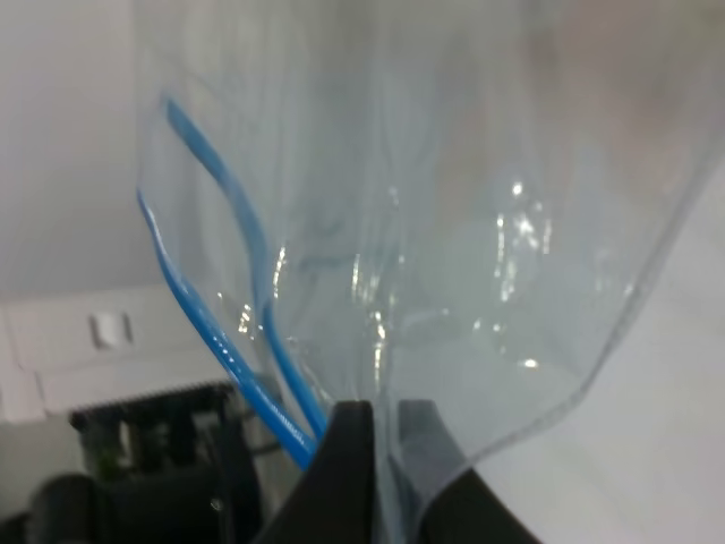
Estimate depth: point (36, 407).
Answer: approximately 5.3 ft
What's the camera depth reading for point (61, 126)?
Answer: approximately 2.7 ft
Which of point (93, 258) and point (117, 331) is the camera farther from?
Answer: point (117, 331)
